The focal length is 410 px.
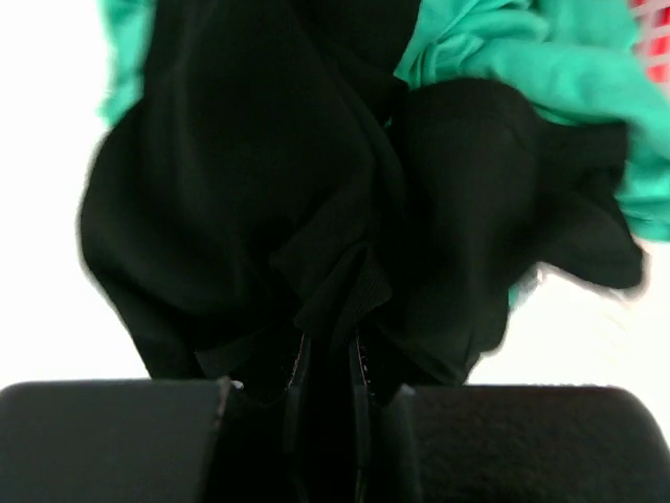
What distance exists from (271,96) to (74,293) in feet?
0.93

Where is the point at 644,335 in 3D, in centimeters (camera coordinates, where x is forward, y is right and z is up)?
(29.2, 22.1, -5.6)

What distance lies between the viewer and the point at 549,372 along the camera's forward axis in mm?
307

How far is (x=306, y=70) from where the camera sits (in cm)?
12.4

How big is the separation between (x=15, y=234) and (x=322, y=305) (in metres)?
0.32

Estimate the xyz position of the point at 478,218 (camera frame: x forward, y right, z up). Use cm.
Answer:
(12.8, 4.4, 1.2)

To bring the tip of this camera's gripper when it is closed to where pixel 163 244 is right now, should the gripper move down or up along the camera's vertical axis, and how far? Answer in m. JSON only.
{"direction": "up", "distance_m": 0.021}

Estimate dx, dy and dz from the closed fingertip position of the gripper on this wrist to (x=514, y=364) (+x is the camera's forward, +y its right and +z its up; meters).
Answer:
(0.156, 0.134, -0.062)

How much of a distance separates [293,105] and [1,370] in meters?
0.38

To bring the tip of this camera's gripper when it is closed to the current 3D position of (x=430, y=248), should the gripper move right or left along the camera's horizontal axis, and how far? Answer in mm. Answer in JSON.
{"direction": "right", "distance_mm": 31}

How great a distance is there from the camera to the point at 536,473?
0.03 m

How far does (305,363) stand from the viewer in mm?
86

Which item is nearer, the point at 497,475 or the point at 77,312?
the point at 497,475

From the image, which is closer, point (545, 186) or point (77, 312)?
point (545, 186)

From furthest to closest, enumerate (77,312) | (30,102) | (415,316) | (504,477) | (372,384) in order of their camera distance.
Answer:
(77,312) > (30,102) > (415,316) > (372,384) > (504,477)

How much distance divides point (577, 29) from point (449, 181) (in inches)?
3.83

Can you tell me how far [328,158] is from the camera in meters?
0.13

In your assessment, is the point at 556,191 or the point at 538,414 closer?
the point at 538,414

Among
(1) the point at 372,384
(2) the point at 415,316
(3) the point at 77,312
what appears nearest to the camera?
(1) the point at 372,384

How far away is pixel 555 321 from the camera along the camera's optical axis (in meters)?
0.29

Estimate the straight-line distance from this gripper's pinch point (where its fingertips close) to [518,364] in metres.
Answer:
0.22

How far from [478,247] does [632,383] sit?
0.875 feet

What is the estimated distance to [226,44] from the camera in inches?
4.68

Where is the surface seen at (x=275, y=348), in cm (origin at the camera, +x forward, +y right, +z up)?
(9.5, -1.4, -2.1)

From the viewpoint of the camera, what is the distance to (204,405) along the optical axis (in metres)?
0.03

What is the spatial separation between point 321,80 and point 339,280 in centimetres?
6.3

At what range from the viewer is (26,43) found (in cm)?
27.0
